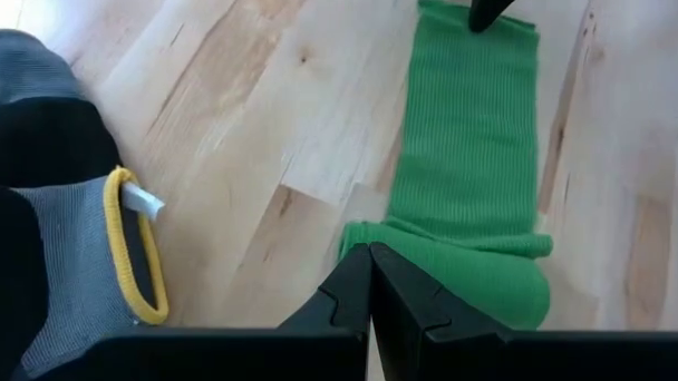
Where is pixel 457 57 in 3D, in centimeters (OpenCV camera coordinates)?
(9.1, -10.2, 27.7)

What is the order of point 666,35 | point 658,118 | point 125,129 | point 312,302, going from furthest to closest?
point 666,35
point 658,118
point 125,129
point 312,302

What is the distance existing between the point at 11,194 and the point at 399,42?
251mm

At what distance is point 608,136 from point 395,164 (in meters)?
0.17

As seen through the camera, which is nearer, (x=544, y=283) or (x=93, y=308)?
(x=93, y=308)

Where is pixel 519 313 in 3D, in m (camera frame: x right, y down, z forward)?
(0.102, 0.070, 0.202)

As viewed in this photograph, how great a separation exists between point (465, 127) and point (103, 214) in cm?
22.9

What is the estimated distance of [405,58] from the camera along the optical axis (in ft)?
0.89

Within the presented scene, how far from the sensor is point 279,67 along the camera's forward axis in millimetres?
253

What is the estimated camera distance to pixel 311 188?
228 mm

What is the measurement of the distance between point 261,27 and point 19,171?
172mm

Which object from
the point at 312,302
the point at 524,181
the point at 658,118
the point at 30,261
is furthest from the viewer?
the point at 658,118

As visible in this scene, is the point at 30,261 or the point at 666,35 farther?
the point at 666,35

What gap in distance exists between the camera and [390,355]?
3.12 inches

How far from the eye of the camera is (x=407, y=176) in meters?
0.24

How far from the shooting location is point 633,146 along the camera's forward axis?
27.2 cm

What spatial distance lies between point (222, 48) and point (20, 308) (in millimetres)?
188

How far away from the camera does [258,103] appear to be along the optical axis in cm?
24.2

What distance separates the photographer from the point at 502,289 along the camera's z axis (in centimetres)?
20.4

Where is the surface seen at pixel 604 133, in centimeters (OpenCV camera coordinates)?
(20.2, -4.4, 27.3)

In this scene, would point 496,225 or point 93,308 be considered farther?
point 496,225

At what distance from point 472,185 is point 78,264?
0.754 ft

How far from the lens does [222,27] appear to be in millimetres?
258
